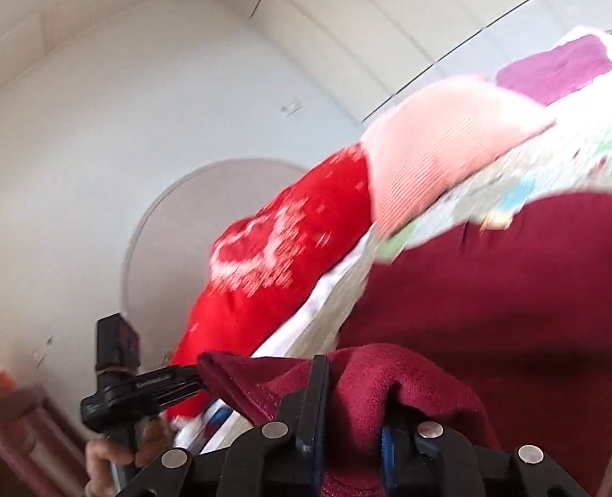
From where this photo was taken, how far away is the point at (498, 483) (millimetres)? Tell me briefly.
Measured from the camera, the point at (498, 483) is 51 mm away.
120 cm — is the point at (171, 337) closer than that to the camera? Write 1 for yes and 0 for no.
0
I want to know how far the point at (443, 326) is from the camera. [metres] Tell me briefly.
The point at (443, 326) lies at roughly 0.30 m from the camera.
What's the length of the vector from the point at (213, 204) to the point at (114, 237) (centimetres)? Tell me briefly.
The point at (213, 204) and the point at (114, 237) sit about 57 cm from each other.
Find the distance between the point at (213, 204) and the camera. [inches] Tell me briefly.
Measured from the camera, the point at (213, 204) is 69 in away.
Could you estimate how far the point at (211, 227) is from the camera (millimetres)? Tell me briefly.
Looking through the camera, the point at (211, 227) is about 1712 mm away.
